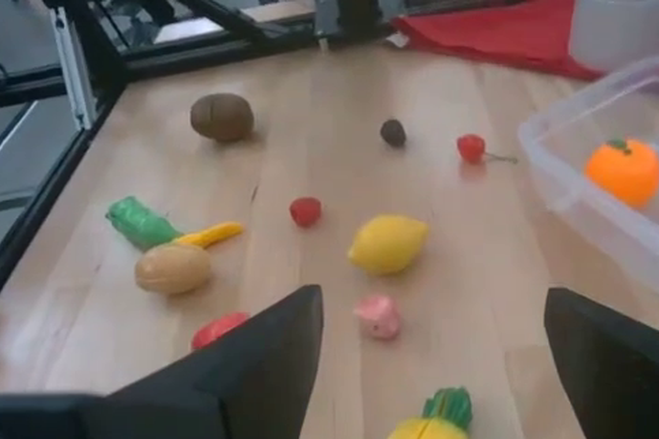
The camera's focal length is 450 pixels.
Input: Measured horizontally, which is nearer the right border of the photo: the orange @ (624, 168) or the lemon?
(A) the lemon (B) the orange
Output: B
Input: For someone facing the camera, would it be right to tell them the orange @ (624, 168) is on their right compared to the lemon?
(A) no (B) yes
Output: A
